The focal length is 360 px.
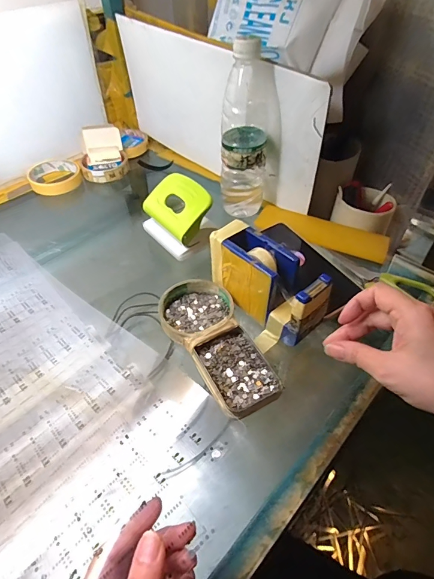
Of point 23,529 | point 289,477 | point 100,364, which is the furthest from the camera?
point 100,364

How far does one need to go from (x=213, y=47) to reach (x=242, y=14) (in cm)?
5.4

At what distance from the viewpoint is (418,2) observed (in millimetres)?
428

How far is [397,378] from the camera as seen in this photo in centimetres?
26.8

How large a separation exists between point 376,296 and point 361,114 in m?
0.375

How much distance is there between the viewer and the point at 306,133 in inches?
18.60

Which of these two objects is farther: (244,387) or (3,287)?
(3,287)

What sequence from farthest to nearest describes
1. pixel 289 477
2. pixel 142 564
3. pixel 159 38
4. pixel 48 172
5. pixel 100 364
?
pixel 48 172, pixel 159 38, pixel 100 364, pixel 289 477, pixel 142 564

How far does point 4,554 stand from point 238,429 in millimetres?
306

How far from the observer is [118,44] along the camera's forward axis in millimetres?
645

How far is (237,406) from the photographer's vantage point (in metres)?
0.346

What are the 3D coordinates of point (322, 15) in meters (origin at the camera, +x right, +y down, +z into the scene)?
(0.129, -0.334, 0.446)

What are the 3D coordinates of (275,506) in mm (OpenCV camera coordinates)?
(48, 178, 298)

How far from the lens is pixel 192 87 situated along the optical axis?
22.97 inches

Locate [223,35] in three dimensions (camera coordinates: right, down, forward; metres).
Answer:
(0.010, -0.352, 0.504)

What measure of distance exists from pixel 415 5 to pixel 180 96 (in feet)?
1.165

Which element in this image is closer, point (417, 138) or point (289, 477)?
point (289, 477)

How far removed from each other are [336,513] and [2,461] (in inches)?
37.90

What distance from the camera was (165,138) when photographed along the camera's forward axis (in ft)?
2.397

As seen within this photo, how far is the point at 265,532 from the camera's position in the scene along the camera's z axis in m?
0.286

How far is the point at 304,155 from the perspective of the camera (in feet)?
1.621

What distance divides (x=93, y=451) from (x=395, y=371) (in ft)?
0.779

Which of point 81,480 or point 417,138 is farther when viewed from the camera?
point 417,138
